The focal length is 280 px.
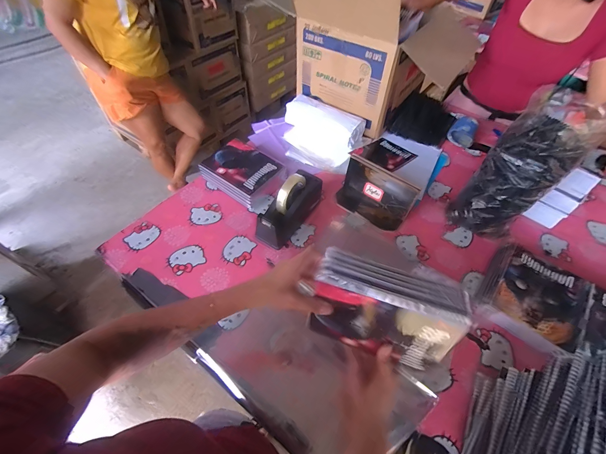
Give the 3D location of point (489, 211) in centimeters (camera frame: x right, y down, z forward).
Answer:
(45.6, -3.8, 69.4)

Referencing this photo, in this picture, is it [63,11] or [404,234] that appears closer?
[404,234]

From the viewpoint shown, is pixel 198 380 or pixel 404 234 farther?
pixel 198 380

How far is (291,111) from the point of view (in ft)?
3.320

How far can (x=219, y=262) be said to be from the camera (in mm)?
692

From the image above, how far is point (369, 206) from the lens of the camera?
80.7 centimetres

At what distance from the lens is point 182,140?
1.699 metres

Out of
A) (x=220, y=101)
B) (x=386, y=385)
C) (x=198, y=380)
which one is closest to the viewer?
(x=386, y=385)

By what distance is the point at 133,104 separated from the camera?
4.647ft

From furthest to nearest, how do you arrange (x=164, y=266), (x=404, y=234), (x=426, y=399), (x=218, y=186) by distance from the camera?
(x=218, y=186)
(x=404, y=234)
(x=164, y=266)
(x=426, y=399)

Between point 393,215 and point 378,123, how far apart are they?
0.364 meters

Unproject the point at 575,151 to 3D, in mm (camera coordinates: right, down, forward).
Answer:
(510, -141, 531)

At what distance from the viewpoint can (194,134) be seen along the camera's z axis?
5.639ft

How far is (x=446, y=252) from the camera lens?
73.4cm

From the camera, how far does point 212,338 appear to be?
22.82 inches

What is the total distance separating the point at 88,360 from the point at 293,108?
910 mm

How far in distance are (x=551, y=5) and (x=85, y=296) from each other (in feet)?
7.753

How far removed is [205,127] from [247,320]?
2063 mm

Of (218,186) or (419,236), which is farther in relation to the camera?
(218,186)

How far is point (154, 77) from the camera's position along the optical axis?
1.447 meters

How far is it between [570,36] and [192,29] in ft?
6.101

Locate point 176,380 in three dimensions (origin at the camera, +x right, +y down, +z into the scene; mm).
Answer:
(-597, 727, 1342)

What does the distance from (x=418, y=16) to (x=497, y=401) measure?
1010 mm
